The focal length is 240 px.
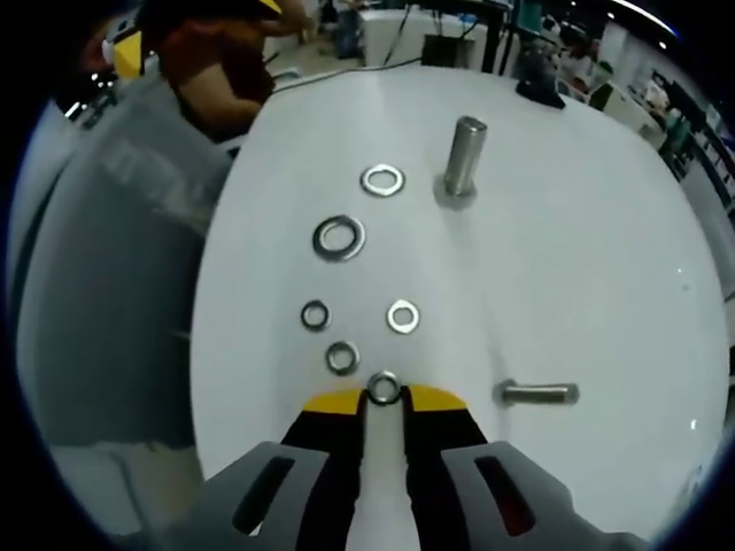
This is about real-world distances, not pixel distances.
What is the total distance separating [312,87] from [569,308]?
424 mm

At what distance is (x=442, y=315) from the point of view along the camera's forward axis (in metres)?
0.138

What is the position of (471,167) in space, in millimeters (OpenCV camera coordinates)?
(63, -74, 137)

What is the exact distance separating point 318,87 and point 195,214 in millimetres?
262

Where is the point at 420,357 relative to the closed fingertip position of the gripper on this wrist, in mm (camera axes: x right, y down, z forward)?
(21, -19, 4)

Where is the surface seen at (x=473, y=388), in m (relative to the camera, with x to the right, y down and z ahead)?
(0.056, 0.061, 0.120)

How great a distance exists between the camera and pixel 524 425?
0.106 metres

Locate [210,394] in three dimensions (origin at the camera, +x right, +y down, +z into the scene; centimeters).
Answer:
(-11.0, 7.7, 12.2)

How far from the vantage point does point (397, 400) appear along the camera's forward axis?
0.119 m

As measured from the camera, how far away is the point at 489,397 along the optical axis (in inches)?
4.58

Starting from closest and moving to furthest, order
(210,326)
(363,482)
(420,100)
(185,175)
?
(363,482)
(210,326)
(185,175)
(420,100)

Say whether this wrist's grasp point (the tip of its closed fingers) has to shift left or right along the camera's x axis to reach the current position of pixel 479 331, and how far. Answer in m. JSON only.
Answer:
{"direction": "right", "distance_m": 0.058}

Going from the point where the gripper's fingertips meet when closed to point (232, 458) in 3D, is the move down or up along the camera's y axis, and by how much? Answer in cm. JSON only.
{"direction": "down", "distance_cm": 5.4}

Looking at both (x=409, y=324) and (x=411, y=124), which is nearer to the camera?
(x=409, y=324)

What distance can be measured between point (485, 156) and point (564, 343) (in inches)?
6.95

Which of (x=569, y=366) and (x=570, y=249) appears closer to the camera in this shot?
(x=569, y=366)

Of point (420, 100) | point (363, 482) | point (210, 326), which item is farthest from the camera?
point (420, 100)

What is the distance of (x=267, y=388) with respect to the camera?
12.5 centimetres

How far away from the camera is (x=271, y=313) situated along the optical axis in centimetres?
14.3

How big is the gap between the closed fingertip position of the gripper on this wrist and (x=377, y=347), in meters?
0.025

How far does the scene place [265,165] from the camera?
8.00 inches

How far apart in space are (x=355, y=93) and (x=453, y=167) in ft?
0.740

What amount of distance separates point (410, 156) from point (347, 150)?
0.058m

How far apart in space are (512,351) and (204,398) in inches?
7.98

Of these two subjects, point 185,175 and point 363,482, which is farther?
point 185,175

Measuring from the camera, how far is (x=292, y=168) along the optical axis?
197 mm

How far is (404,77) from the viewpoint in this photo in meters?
0.282
